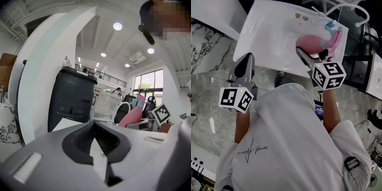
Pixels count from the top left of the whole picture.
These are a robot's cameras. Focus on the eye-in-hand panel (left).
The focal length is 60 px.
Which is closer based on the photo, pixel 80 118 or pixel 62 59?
pixel 62 59

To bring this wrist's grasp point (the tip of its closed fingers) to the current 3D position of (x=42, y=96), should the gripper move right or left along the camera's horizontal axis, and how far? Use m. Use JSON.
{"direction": "left", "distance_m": 0.443}

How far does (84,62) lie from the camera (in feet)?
19.213

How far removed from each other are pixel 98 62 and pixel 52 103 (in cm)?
640.7

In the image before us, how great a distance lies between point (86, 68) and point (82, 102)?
6.292m

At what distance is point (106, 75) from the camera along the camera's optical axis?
6357mm

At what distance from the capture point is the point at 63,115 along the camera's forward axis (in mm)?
589

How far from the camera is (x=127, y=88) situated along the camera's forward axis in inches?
249.17

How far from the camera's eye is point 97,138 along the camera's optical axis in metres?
0.094

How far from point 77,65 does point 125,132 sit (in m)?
7.061

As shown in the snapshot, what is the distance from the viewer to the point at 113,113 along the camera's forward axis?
1042 millimetres

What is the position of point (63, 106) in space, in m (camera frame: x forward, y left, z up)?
(0.584, 0.365, -0.132)

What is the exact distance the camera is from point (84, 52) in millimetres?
5197

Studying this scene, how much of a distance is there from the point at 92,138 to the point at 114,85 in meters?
6.856

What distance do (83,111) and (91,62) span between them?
6498mm

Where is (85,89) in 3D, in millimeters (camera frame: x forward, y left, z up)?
(681, 117, 76)

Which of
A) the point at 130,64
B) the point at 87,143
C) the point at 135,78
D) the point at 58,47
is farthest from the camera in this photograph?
the point at 135,78

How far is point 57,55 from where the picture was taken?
1.220 feet

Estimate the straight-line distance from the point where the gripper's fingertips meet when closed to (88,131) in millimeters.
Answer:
30

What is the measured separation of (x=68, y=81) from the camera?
581mm

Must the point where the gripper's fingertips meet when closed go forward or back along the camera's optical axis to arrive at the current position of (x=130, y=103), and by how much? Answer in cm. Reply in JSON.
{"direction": "forward", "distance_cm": 16.9}

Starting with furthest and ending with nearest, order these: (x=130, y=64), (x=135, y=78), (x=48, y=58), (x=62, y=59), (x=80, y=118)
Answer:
(x=135, y=78)
(x=130, y=64)
(x=80, y=118)
(x=62, y=59)
(x=48, y=58)

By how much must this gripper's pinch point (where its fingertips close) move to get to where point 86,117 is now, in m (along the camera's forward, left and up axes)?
(0.634, 0.130, -0.252)

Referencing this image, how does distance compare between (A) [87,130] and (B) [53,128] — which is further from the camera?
(B) [53,128]

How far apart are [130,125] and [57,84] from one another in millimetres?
719

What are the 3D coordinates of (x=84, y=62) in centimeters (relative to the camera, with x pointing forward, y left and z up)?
(581.5, 124.8, 385.4)
